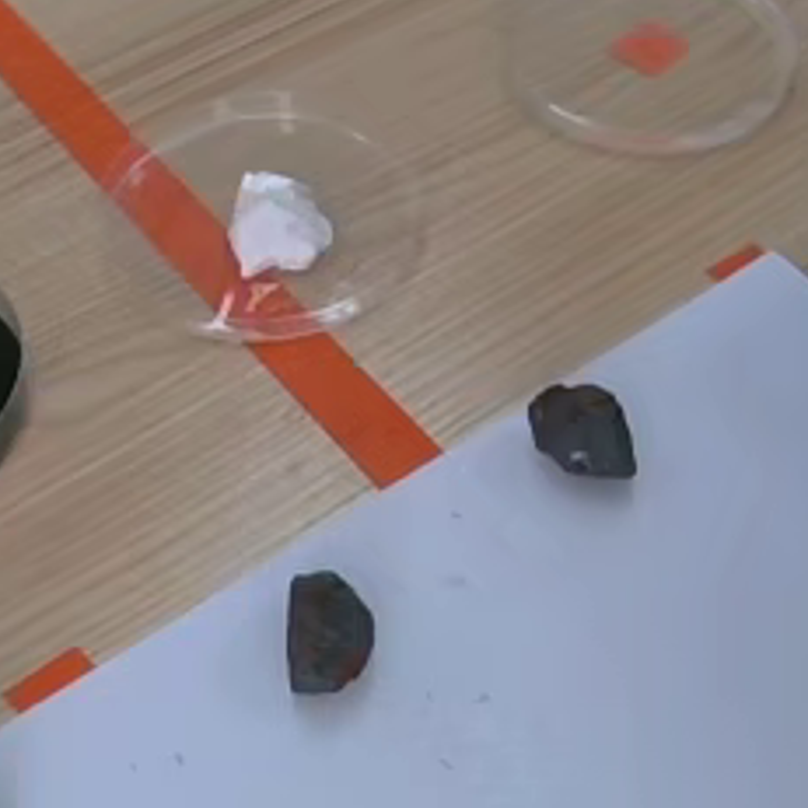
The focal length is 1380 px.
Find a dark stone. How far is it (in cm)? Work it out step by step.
Location: (334, 631)
Edge pixels: (330, 571), (330, 690)
Size in the image = 690 − 571 = 119 px
Actual size ≈ 2.6 cm
Distance = focal length × actual size / size in the image = 1380 × 2.6 / 119 = 30.2 cm
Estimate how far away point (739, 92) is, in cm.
41.9
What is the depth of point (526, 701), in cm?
30.6
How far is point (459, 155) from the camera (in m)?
0.40
